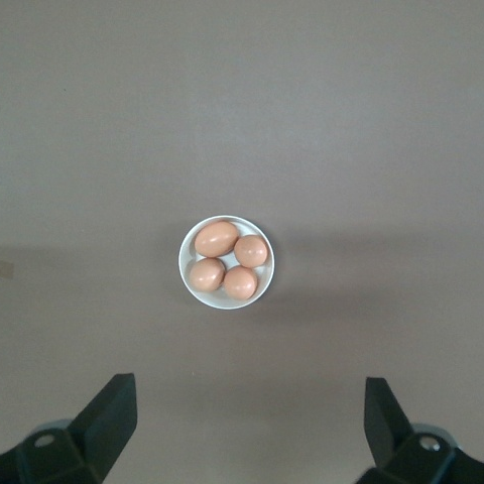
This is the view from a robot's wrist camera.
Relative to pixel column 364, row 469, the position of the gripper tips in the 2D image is higher.
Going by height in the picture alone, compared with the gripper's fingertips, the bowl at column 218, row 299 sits higher.
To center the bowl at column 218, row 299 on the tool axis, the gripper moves 6.5 centimeters to the left and 5.1 centimeters down.
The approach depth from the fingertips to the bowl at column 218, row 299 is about 33.4 centimeters.
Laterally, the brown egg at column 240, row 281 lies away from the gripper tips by 3.5 centimeters to the left.
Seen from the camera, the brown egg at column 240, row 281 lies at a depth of 48.8 centimeters.
